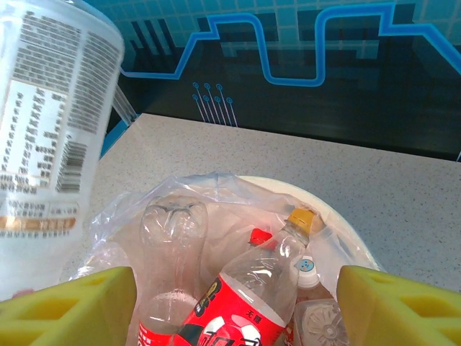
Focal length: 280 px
how far left-right is the yellow-capped bottle at (302, 217) relative to the hand
In m, please. A rough figure will do.
Answer: Right by 0.06 metres.
Determine the axial distance between the fingertips and the yellow-capped bottle at (302, 217). In m, please. A rough figure will do.
Answer: About 0.14 metres.
fingertips—the small white-capped bottle at (307, 266) distance? In m, please. A rough figure will do.
Answer: About 0.18 metres.
